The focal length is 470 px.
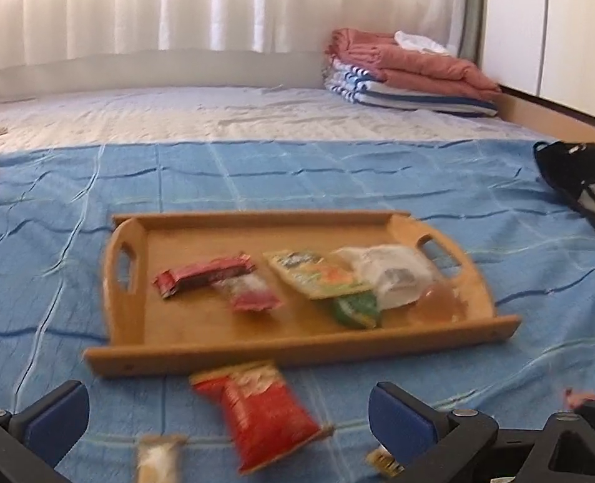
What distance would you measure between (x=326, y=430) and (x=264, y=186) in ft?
1.623

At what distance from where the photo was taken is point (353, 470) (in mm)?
263

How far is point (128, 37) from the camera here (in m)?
1.496

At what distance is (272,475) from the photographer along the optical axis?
254 mm

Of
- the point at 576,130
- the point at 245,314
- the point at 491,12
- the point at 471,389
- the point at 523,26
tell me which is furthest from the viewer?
the point at 491,12

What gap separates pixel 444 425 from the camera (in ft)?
0.327

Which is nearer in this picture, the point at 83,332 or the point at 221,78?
the point at 83,332

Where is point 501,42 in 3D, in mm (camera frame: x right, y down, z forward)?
(797, -759, 1550)

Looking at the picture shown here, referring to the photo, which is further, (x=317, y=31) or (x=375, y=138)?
(x=317, y=31)

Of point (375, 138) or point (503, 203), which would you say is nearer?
point (503, 203)

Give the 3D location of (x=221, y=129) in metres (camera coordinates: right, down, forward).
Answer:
(-0.174, -0.264, 1.063)

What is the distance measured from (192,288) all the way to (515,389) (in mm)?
297

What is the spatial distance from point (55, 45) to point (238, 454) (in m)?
1.663

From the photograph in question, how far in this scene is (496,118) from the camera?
1.614m

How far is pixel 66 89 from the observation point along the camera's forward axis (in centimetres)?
151.3

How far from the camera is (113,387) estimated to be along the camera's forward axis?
0.304m

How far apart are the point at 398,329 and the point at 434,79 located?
4.402 ft

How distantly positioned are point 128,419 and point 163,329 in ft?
0.329

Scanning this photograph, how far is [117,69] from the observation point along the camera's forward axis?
1.542 metres

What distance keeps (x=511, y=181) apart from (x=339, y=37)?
1138 mm

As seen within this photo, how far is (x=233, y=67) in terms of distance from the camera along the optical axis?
1.667 m

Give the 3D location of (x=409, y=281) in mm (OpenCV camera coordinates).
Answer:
(105, 36, 426)

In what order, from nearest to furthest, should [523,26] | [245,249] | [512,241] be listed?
[245,249] < [512,241] < [523,26]
